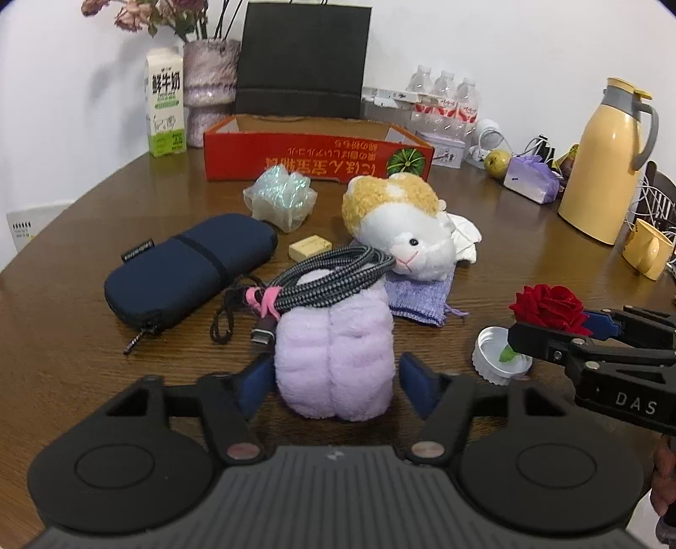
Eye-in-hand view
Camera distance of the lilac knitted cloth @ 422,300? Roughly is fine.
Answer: About 218 mm.
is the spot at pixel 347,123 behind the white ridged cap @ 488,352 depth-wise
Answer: Yes.
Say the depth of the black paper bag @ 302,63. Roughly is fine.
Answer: About 509 mm.
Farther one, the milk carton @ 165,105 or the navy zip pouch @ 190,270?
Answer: The milk carton.
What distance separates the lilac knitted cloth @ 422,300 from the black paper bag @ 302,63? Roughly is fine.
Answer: About 544 mm.
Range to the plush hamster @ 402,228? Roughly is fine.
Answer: About 232 mm.
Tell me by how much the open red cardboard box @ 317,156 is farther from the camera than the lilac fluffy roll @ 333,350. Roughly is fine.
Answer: About 271 mm.
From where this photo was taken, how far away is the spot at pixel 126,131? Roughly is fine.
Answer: About 616 mm.
